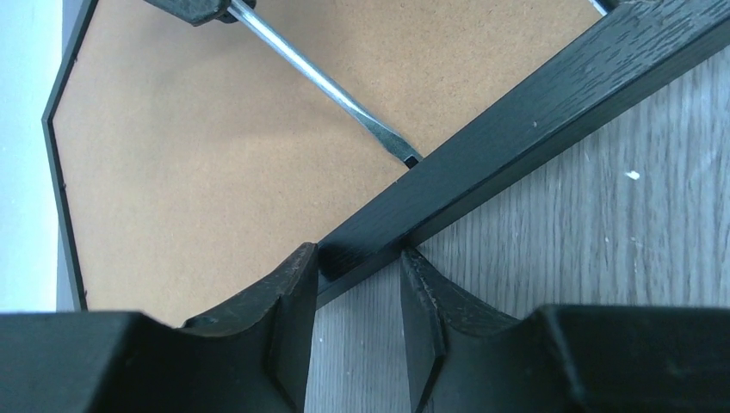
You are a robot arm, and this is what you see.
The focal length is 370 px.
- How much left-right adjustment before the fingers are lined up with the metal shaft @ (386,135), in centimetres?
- Right: 1.1 centimetres
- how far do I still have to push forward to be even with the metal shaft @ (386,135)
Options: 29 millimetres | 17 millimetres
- 29 millimetres
